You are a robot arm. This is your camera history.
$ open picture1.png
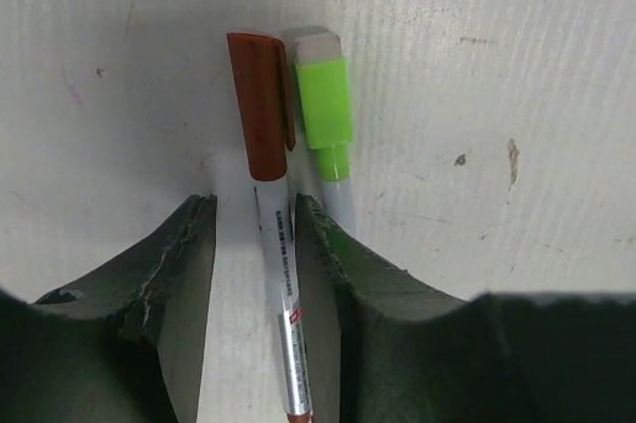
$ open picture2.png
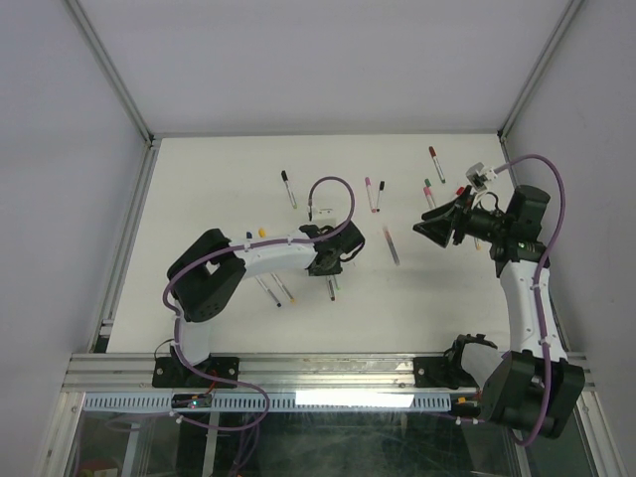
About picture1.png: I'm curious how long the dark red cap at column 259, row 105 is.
around 4.2 cm
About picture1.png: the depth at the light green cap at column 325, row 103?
around 12.9 cm
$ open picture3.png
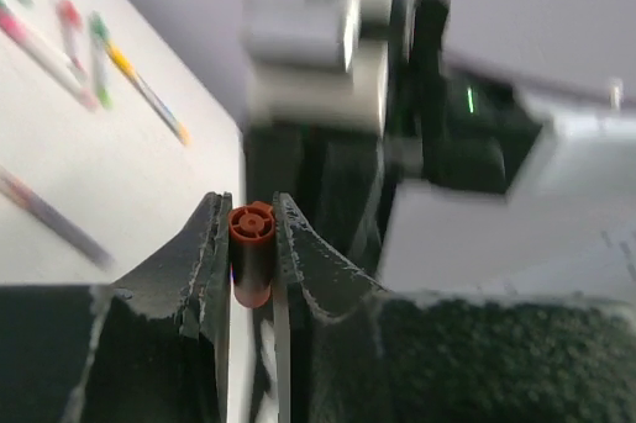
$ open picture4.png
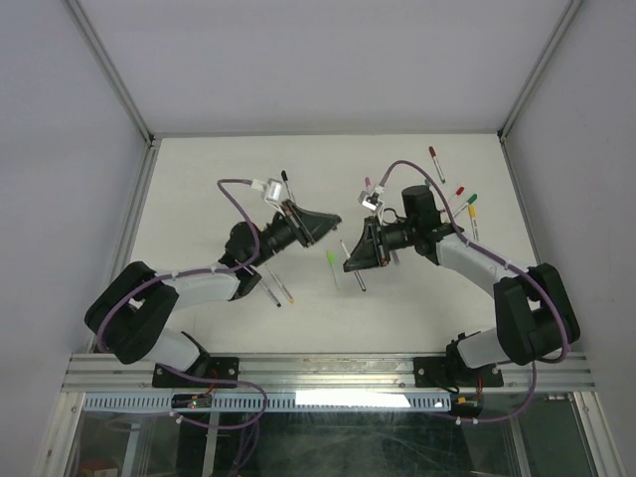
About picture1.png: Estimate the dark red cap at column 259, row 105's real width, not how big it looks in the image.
around 1.4 cm
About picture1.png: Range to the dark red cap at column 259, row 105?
around 13.1 cm
